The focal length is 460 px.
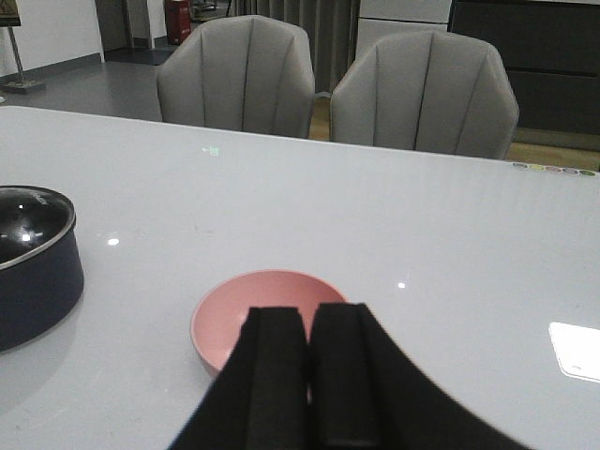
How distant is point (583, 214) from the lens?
2.225 feet

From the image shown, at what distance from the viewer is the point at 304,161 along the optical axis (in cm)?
82.6

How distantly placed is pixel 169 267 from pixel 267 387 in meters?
0.476

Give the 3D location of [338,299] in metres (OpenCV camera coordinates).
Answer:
(0.037, 0.077, 0.416)

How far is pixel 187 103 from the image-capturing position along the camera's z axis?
53.11 inches

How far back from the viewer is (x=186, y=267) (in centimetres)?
53.7

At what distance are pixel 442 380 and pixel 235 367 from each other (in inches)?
14.32

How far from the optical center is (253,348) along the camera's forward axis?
0.311 feet

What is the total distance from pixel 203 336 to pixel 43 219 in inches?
9.93

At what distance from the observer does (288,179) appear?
762mm

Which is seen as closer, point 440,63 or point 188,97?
point 440,63

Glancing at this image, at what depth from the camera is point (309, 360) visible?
100 mm

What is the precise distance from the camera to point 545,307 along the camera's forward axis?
0.494 m

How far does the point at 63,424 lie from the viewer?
0.355 metres

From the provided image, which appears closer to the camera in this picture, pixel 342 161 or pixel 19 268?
pixel 19 268

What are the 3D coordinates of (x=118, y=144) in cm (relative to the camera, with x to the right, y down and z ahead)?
(-33.8, -13.0, 87.7)

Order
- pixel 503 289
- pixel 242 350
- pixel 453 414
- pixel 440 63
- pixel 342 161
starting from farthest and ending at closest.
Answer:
pixel 440 63 > pixel 342 161 > pixel 503 289 > pixel 242 350 > pixel 453 414

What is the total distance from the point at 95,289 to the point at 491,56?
107.0 cm

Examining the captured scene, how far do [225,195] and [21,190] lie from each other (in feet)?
0.897

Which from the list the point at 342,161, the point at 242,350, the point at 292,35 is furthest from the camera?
the point at 292,35

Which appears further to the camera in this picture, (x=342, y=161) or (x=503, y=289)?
(x=342, y=161)

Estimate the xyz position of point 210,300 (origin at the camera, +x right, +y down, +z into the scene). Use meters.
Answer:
(-0.078, 0.078, 0.415)

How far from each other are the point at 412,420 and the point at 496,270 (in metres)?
0.529
